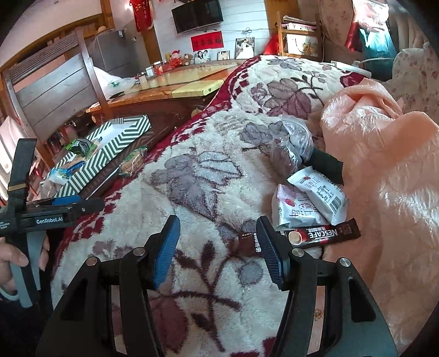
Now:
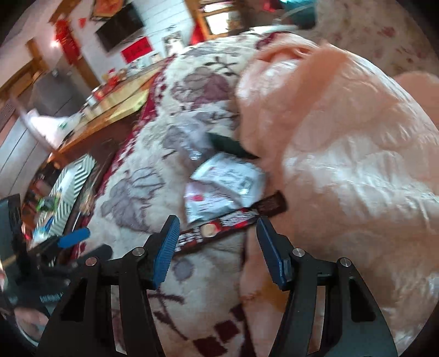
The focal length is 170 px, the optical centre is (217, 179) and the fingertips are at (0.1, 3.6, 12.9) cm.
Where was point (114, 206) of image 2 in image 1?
[175, 178]
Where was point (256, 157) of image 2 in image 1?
[341, 182]
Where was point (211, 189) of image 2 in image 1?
[301, 198]
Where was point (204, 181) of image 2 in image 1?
[299, 188]
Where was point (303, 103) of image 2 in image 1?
[396, 151]
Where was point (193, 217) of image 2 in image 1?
[283, 220]
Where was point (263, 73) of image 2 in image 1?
[353, 110]
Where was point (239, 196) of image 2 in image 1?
[330, 213]
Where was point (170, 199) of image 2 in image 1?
[249, 194]
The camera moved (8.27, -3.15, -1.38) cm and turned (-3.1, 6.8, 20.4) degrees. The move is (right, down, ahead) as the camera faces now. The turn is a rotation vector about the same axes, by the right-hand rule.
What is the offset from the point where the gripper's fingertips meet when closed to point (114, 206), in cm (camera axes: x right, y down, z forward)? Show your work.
Same point in image 1: (175, 178)
Lens distortion: too large to triangulate
Depth ≈ 23.9 cm
Right of the camera ≈ -16.8 cm
Down from the camera ≈ 4.3 cm
Offset = (right, down, depth) − fingertips = (-16.8, 4.3, 23.9) − (0.1, 3.6, 12.9) = (-16.9, 0.7, 11.0) cm
Would the fingertips close on that exact spot? no
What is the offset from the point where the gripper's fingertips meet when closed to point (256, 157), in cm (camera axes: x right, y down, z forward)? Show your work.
Same point in image 1: (341, 182)
Lens distortion: too large to triangulate
Depth ≈ 21.4 cm
Right of the camera ≈ 5.0 cm
Down from the camera ≈ -2.9 cm
Offset = (right, down, depth) − fingertips = (5.0, -2.9, 21.4) − (0.1, 3.6, 12.9) = (4.9, -6.5, 8.5) cm
Would the fingertips close on that exact spot? no
